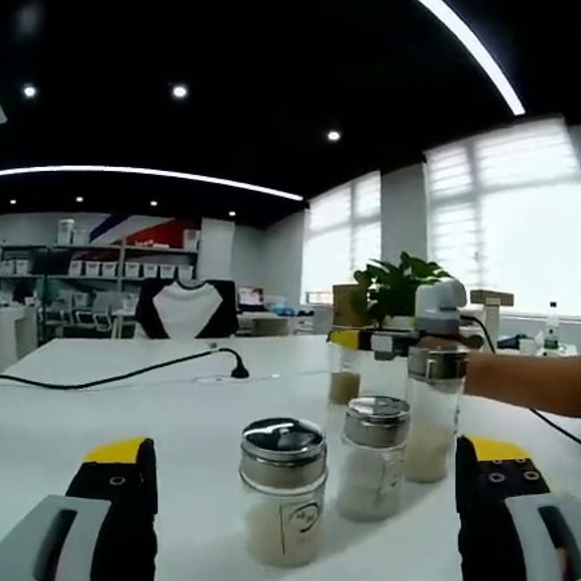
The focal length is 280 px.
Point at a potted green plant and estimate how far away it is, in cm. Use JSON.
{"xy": [389, 286], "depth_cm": 97.1}
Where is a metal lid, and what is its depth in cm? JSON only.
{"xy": [377, 420], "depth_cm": 16.4}
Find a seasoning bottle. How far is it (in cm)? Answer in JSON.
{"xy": [282, 450], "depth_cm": 11.6}
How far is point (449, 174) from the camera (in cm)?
228.1
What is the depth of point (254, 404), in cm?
40.9
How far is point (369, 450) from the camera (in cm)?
16.3
